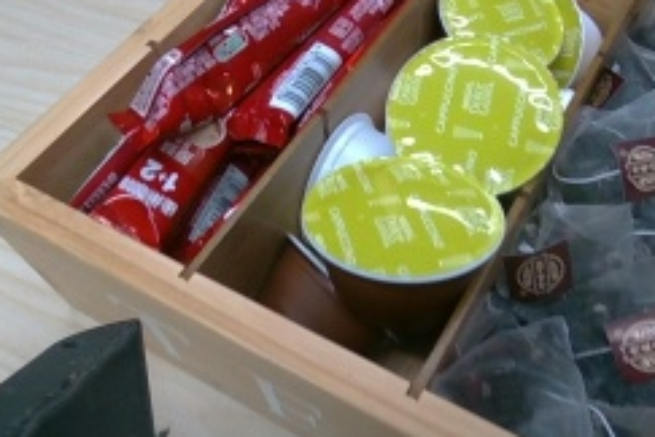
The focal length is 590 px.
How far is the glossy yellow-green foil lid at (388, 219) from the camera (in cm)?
15.4
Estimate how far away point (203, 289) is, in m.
0.159
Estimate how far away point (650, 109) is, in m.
0.202
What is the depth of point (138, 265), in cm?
16.3
